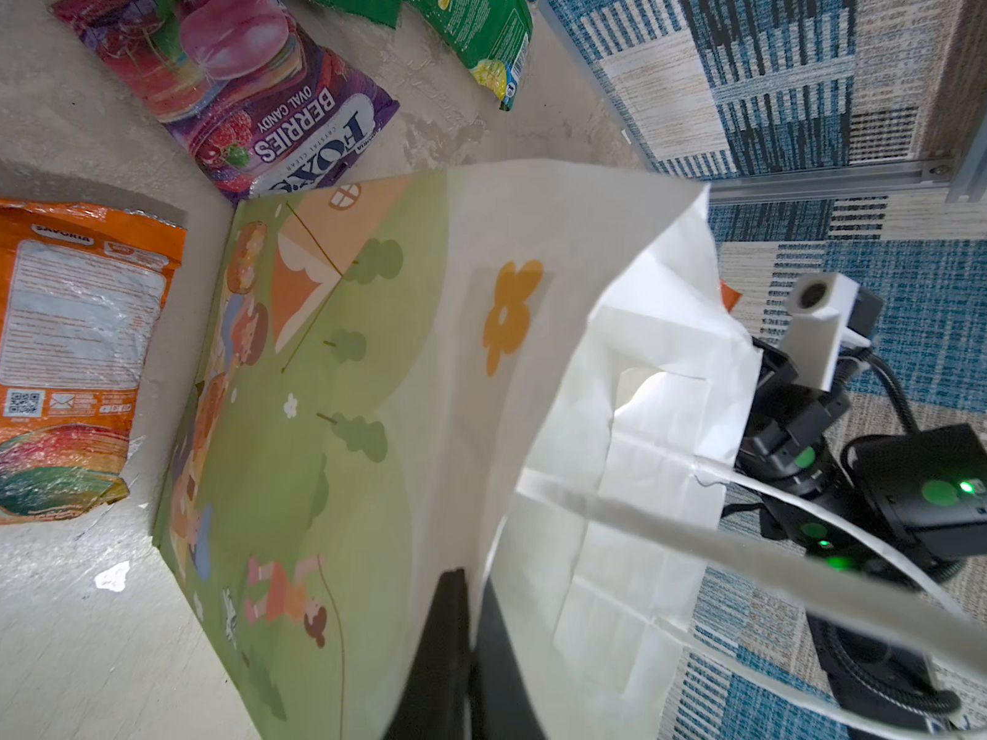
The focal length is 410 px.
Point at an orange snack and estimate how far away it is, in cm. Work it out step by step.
Pixel: (28, 286)
Endpoints: (40, 203), (40, 519)
Span in pixels = 519 − 203 = 316 px
Real span ≈ 14.2 cm
Depth = focal length × real span ÷ span in pixels = 410 × 14.2 ÷ 316 = 18.4 cm
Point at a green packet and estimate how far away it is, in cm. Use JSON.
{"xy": [485, 29], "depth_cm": 35.3}
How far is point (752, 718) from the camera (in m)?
0.629
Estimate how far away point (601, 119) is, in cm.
57.1
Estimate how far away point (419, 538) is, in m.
0.098
